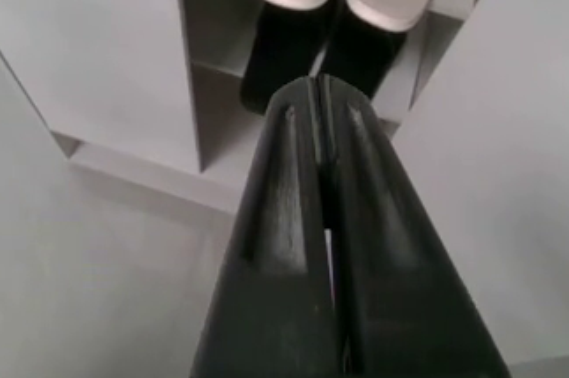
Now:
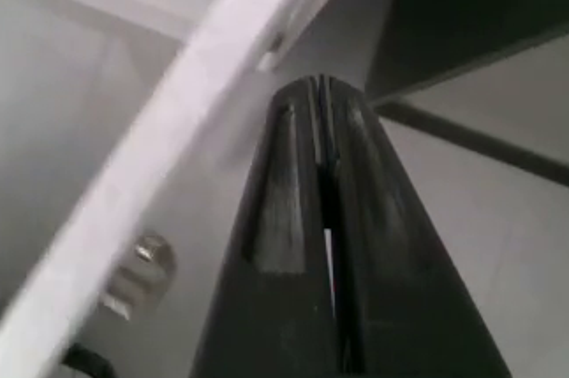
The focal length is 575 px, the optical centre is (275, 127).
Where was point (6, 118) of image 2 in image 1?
[116, 308]
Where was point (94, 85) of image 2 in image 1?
[193, 273]
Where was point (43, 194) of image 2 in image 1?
out of view
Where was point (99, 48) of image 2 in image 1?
[199, 240]
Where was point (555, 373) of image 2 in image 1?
out of view
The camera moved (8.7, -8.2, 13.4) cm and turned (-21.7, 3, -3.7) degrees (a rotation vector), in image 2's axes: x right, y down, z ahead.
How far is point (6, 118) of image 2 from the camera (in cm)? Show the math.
Match in image 1: (116, 308)
Lens distortion: small
Without the rotation = (116, 308) rotated by (21.7, -3, 3.7) degrees = (86, 74)
Shift in x = 86 - 6 = 80 px
Pixels from centre = 86 - 275 = -189 px
Depth = (focal length × move right - pixels from centre × move ahead) / shift = (575 × 8.7 - (-189) × 13.4) / 80 = (5002.5 - (-2532.6)) / 80 = 7535.1 / 80 = 94.2 cm
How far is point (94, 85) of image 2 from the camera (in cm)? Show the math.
Match in image 1: (193, 273)
Lens distortion: small
Without the rotation = (193, 273) rotated by (21.7, -3, 3.7) degrees = (162, 46)
Shift in x = 162 - 94 = 68 px
Pixels from centre = 162 - 275 = -113 px
Depth = (focal length × move right - pixels from centre × move ahead) / shift = (575 × 8.7 - (-113) × 13.4) / 68 = (5002.5 - (-1514.2)) / 68 = 6516.7 / 68 = 95.8 cm
